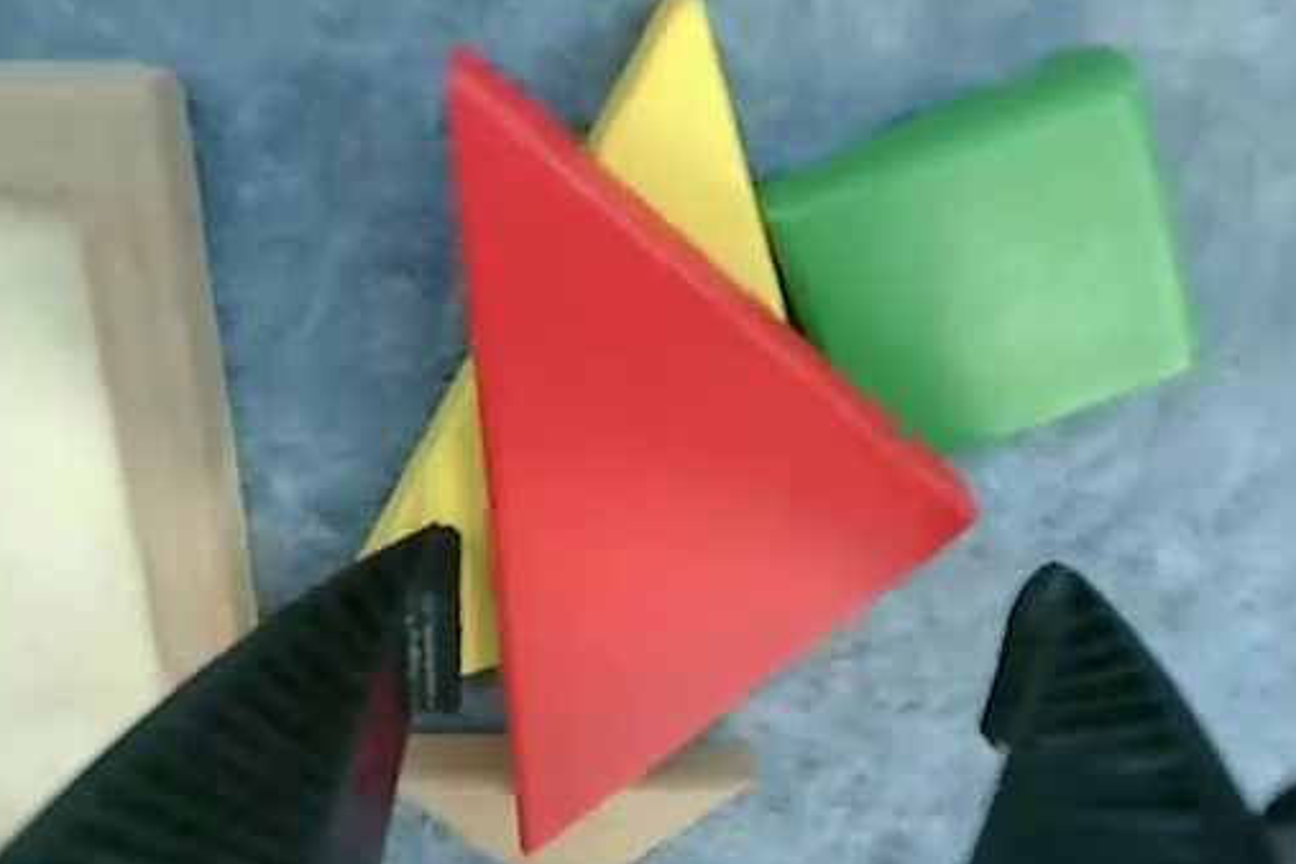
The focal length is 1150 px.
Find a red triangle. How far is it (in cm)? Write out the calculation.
Location: (704, 499)
Opposite edges: (486, 452), (883, 414)
Apparent size = sqrt((883 - 486)**2 + (452 - 414)**2) = 399 px
True size ~ 3.6 cm
Depth = focal length * true size / apparent size = 1150 * 3.6 / 399 = 10.4 cm
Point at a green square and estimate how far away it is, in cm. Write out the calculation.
Location: (977, 262)
Opposite edges: (936, 107), (1048, 417)
Apparent size = sqrt((1048 - 936)**2 + (417 - 107)**2) = 330 px
True size ~ 3.4 cm
Depth = focal length * true size / apparent size = 1150 * 3.4 / 330 = 11.8 cm
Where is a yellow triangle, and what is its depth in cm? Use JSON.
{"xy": [665, 134], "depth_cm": 10.4}
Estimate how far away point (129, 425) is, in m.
0.120
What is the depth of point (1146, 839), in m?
0.080
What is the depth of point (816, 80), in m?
0.111
